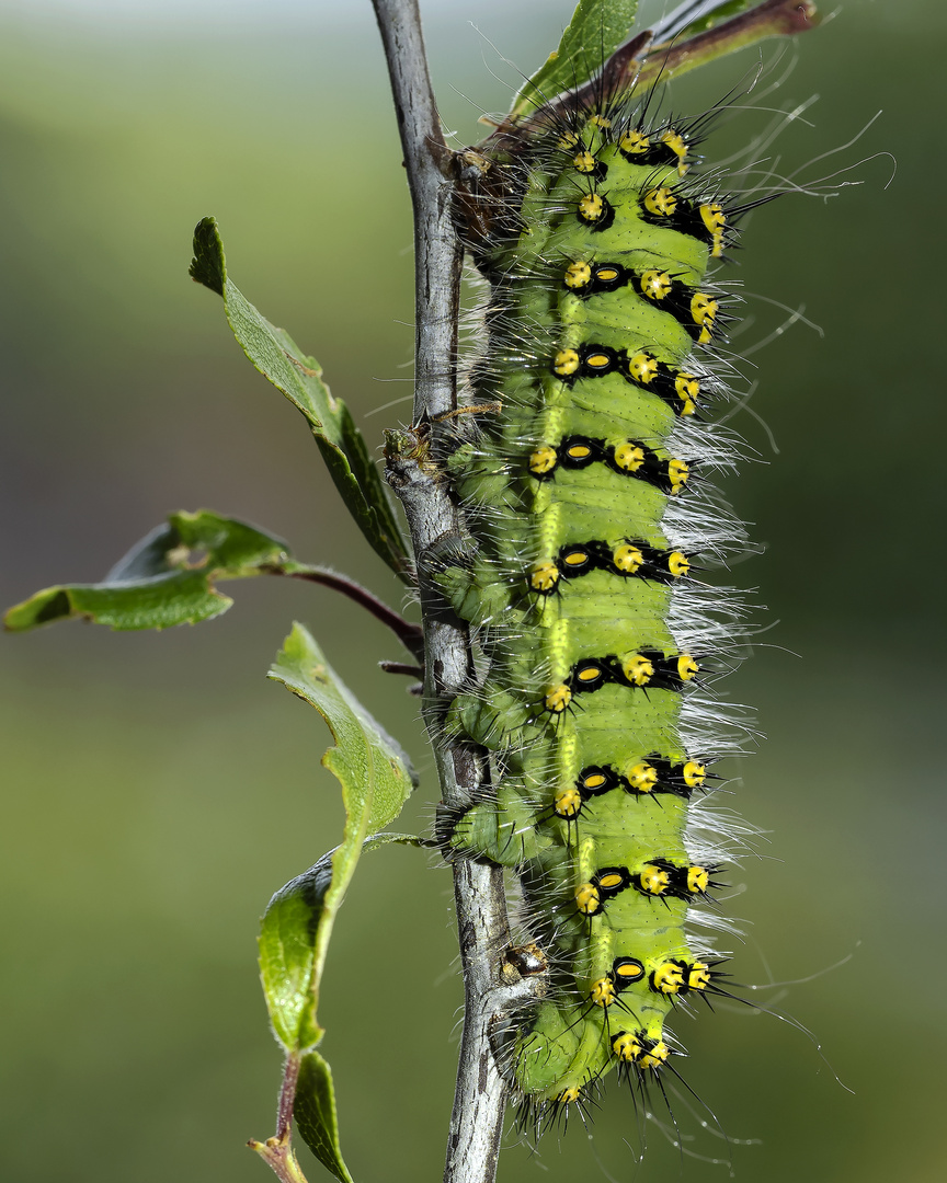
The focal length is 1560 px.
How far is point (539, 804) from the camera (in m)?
0.094
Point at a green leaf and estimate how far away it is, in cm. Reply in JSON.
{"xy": [334, 870], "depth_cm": 7.3}
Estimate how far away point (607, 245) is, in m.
0.096
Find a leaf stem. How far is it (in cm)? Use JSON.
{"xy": [367, 604], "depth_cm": 9.3}
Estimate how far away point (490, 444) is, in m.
0.093
